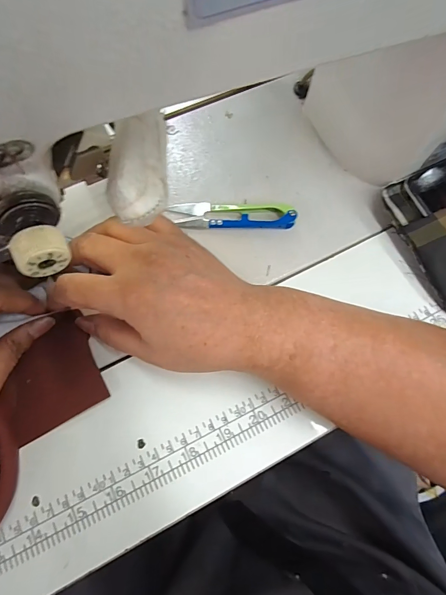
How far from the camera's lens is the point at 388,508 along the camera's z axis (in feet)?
1.178

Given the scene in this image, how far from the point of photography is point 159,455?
228 millimetres

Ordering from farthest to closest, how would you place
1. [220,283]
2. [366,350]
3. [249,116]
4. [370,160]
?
[249,116] > [370,160] > [220,283] > [366,350]

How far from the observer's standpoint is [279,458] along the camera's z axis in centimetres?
23.0

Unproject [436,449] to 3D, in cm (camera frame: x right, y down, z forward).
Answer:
(11.7, 8.3, 19.4)

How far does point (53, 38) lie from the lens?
0.317 ft

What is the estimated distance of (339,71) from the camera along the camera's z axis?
26.2 centimetres

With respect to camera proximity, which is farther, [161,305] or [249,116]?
[249,116]

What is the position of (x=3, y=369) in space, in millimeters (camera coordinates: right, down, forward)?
(-135, 44, 217)

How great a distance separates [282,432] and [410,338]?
100 millimetres

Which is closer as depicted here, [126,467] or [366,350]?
[366,350]

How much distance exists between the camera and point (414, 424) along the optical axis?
0.194 meters

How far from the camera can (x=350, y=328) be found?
20.8cm

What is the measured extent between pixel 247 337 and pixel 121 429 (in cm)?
10.6

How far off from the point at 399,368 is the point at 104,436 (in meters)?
0.185

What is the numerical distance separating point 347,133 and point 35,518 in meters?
0.347

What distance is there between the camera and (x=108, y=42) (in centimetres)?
10.3

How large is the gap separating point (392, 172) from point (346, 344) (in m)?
0.166

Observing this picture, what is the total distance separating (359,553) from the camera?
0.338 meters

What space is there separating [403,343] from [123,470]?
188mm

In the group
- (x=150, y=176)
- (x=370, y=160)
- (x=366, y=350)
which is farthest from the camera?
(x=370, y=160)

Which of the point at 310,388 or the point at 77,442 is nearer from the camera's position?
the point at 310,388

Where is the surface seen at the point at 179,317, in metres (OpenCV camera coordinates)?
(-0.025, 0.012, 0.205)
